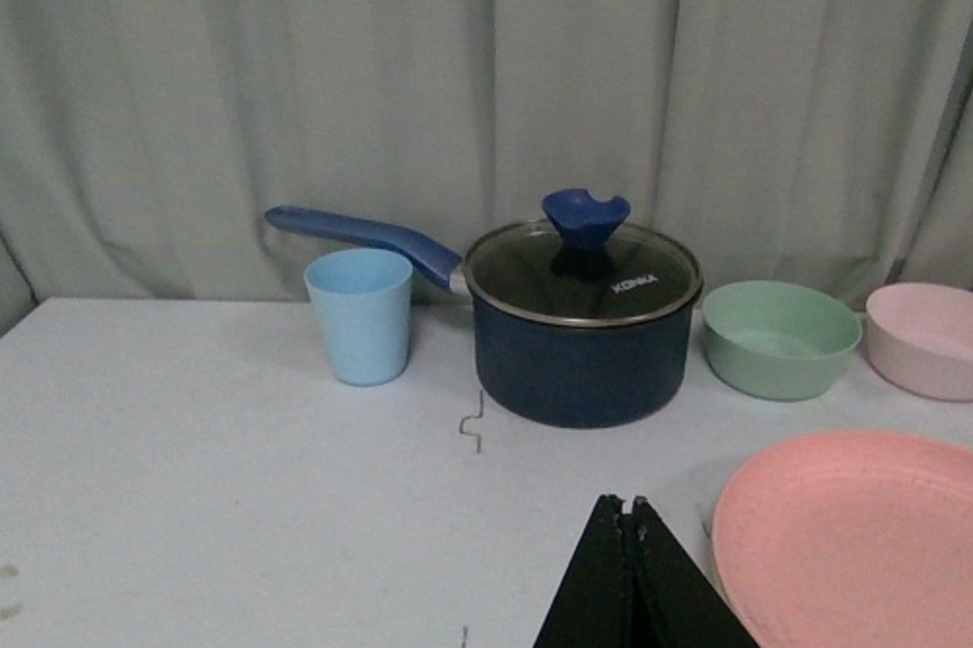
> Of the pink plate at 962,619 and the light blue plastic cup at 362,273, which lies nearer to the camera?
The pink plate.
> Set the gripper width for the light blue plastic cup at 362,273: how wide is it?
Approx. 6.4 centimeters.
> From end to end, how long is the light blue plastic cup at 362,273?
Approx. 10.0 centimeters.
